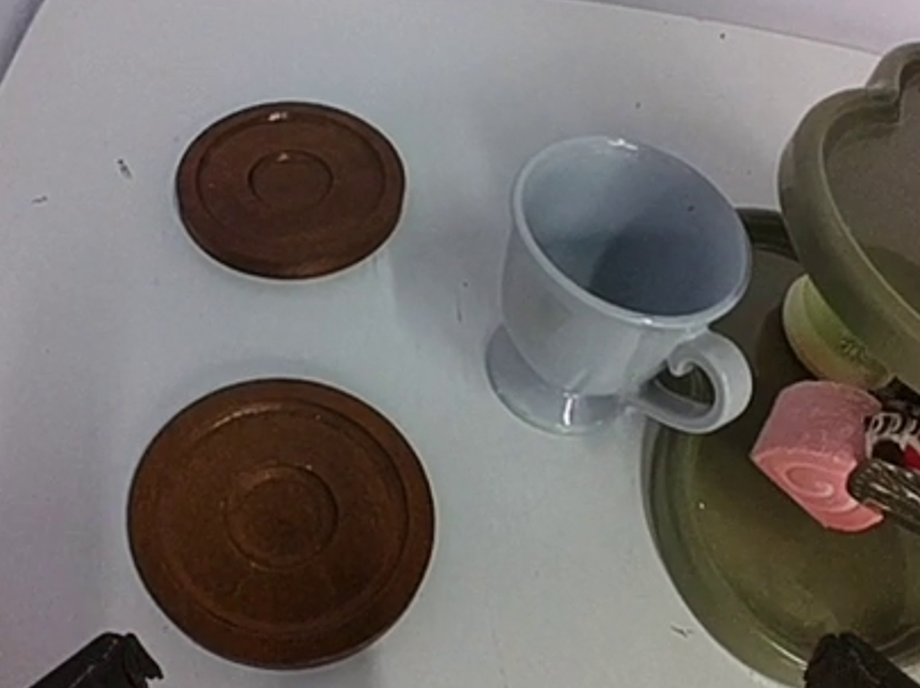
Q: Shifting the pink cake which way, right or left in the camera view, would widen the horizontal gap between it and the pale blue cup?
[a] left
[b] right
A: [b] right
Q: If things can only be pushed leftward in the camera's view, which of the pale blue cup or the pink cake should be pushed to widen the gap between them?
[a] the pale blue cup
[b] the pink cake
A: [a] the pale blue cup
